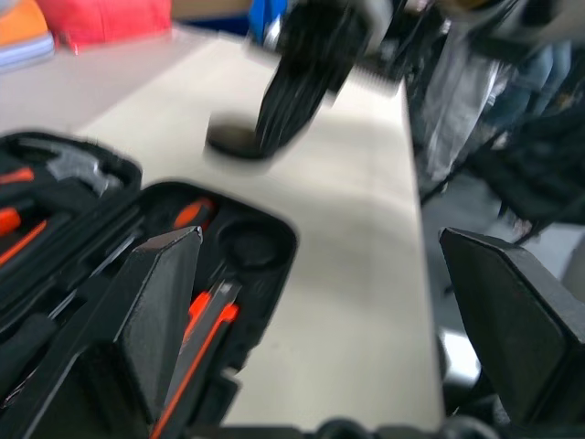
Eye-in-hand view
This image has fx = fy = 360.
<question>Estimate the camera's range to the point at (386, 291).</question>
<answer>27.9 cm</answer>
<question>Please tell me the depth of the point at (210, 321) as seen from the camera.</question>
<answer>21.4 cm</answer>
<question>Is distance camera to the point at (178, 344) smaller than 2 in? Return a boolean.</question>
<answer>False</answer>
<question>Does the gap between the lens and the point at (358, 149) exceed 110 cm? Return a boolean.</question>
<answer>False</answer>
